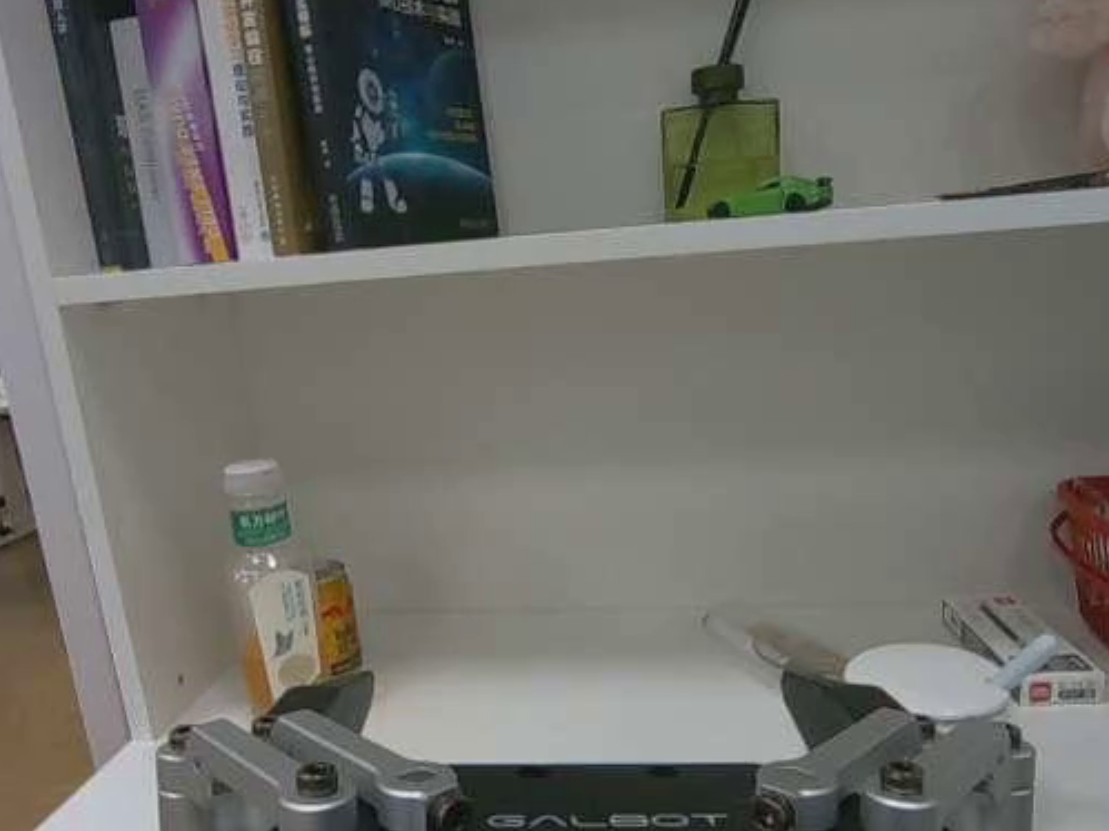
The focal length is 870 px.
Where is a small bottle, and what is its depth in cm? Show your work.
Pixel: (272, 574)
Endpoints: (232, 588), (314, 582)
Apparent size = sqrt((314 - 232)^2 + (588 - 582)^2) = 82 px
Physical size ≈ 5.6 cm
Distance = focal length * physical size / apparent size = 870 * 5.6 / 82 = 59.4 cm
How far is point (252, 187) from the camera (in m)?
0.57
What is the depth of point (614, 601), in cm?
81.0
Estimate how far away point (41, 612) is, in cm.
283.3
